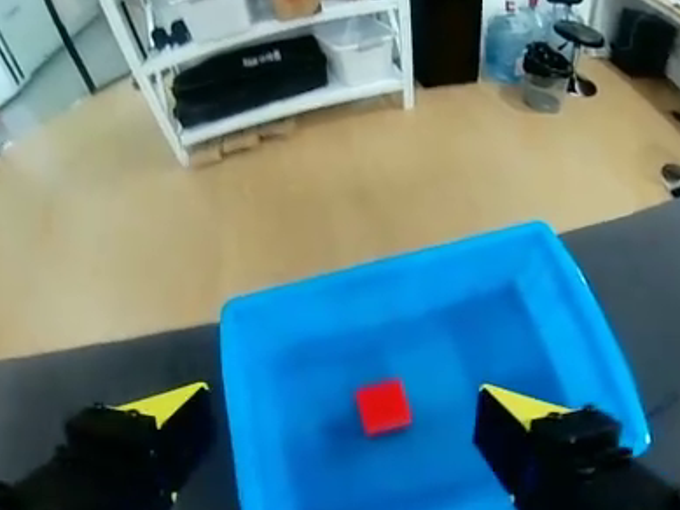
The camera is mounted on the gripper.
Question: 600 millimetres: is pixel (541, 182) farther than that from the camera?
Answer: yes

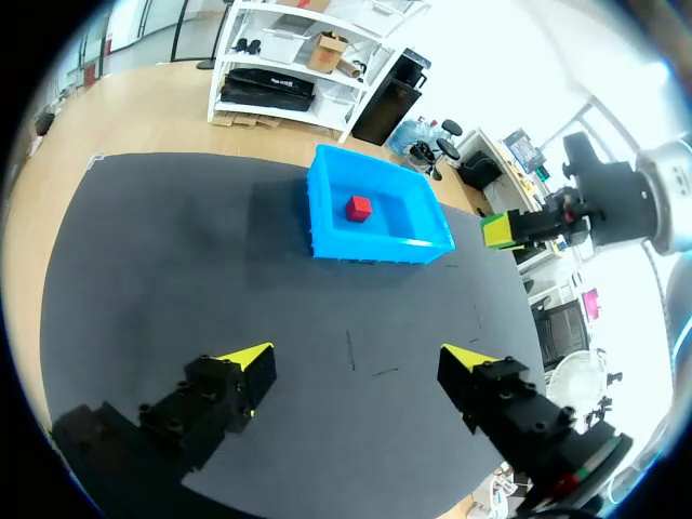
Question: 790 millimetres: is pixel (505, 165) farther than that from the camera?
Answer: yes

